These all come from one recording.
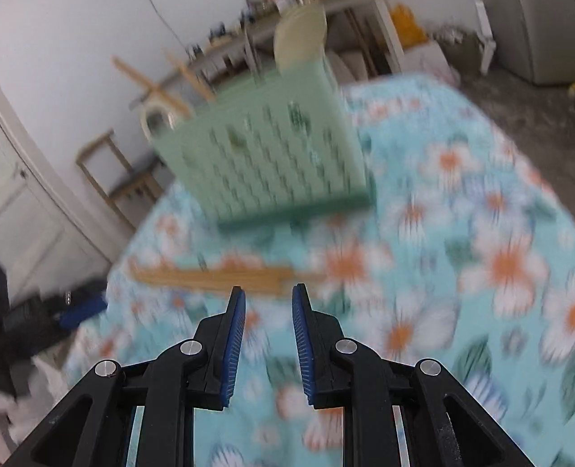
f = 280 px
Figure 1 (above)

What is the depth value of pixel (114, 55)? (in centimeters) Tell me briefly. Its depth is about 138.1 centimetres.
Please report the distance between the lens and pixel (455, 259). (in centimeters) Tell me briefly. It's about 16.9 centimetres away.
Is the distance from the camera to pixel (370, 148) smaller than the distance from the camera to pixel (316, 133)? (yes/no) No.
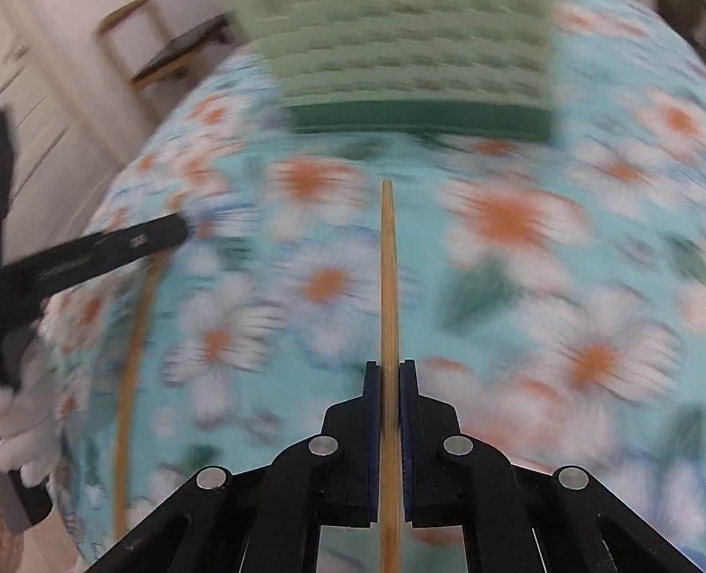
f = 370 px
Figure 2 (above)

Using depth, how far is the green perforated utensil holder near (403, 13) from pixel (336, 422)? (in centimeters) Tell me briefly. About 17.6 centimetres apart.
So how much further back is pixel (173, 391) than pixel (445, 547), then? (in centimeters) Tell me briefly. That's about 5.8 centimetres.
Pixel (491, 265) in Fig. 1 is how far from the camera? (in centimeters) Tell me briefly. 15.1 centimetres or so.
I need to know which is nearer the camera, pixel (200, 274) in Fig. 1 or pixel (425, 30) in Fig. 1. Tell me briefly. Looks like pixel (200, 274) in Fig. 1.
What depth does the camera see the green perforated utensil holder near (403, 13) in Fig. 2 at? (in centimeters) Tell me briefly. Depth: 14.0 centimetres.
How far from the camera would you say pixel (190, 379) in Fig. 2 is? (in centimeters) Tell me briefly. Close to 14.7 centimetres.
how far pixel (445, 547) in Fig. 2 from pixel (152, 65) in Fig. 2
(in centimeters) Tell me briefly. I'd say 148.1 centimetres.
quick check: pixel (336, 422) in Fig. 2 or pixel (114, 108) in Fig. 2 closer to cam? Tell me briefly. Pixel (336, 422) in Fig. 2 is in front.
